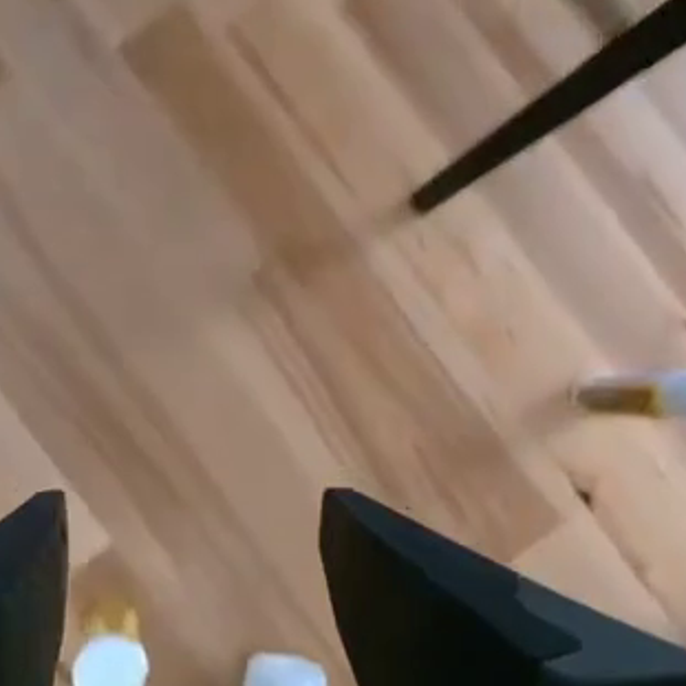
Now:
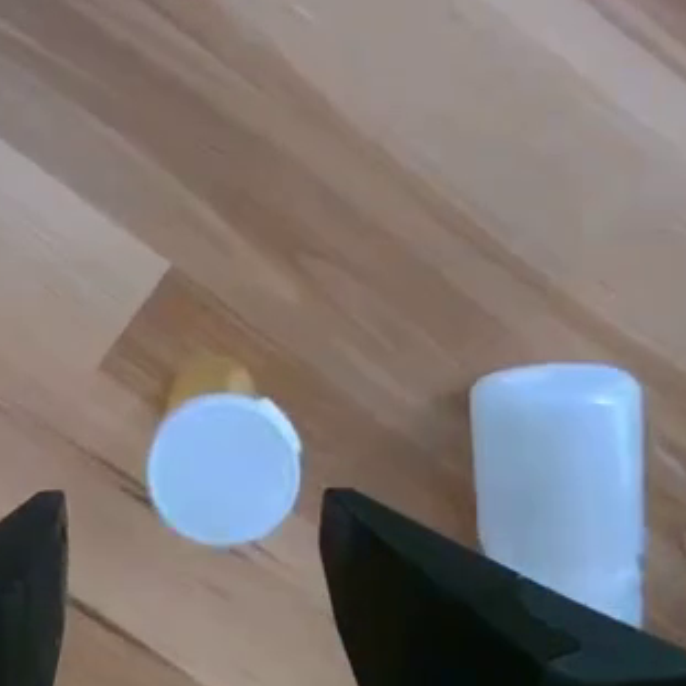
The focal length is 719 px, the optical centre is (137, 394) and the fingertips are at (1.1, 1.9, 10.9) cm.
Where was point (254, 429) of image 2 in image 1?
[130, 657]
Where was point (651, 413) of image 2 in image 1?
out of view
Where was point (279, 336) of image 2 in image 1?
[158, 599]
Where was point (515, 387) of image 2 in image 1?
[269, 663]
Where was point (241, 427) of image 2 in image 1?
[123, 656]
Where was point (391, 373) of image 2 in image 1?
[211, 636]
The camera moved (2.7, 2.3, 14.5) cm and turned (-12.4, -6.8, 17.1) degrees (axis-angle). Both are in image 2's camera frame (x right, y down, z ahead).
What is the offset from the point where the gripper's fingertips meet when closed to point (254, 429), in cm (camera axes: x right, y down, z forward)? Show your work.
Same point in image 1: (130, 657)
Lens distortion: small
Without the rotation = (130, 657) rotated by (12.4, 6.8, -17.1) degrees = (265, 474)
Disparity in y = 474 − 429 = 45 px
Pixels from centre = 474 − 394 = 80 px
Depth = (focal length × move down − pixels from centre × move ahead) ÷ disparity = (719 × 2.3 − 80 × 14.5) ÷ 45 = (1653.7 − 1160) ÷ 45 = 493.7 ÷ 45 = 11.0 cm
Right of the camera = (x − centre x) × depth ÷ focal length = (254 − 137) × 11.0 ÷ 719 = 1.8 cm
Down from the camera = (y − centre y) × depth ÷ focal length = (429 − 394) × 11.0 ÷ 719 = 0.5 cm
From the fingertips = (right, down, depth) − fingertips = (1.8, 0.5, 11.0) − (1.1, 1.9, 10.9) = (0.7, -1.4, 0.1) cm
If I closed now, would that point be between the fingertips? maybe
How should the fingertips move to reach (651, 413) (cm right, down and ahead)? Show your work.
Same point in image 1: out of view, so can't triangulate
Depth ≈ 17.5 cm
Right of the camera ≈ 12.7 cm
Down from the camera ≈ 0.5 cm
From the fingertips = (right, down, depth) − fingertips = (12.7, 0.5, 17.5) − (1.1, 1.9, 10.9) = (11.6, -1.4, 6.6) cm
If I closed now, would that point be between the fingertips? no
